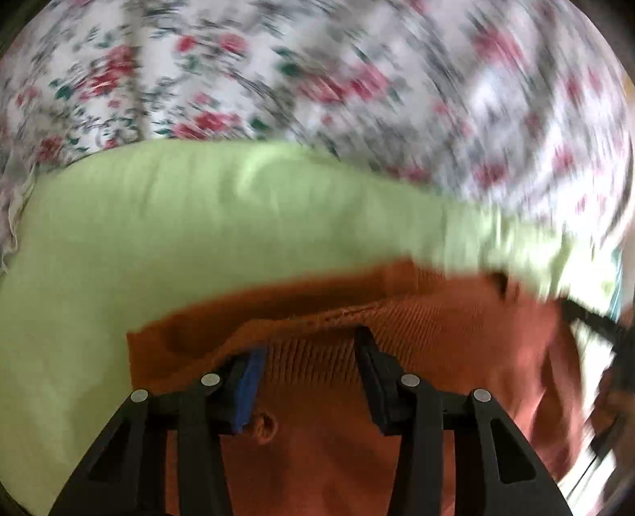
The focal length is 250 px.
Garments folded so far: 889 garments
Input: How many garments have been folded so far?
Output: 889 garments
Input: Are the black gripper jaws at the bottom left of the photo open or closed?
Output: open
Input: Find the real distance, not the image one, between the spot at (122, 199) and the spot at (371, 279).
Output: 0.175 m
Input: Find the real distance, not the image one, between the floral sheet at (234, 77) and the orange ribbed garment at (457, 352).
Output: 0.225 m
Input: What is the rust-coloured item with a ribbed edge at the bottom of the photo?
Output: a knitted garment
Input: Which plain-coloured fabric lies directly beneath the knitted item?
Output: the light green cloth
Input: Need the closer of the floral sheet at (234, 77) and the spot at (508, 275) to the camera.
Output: The floral sheet at (234, 77)
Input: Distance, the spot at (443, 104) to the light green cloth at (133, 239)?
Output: 0.217 m
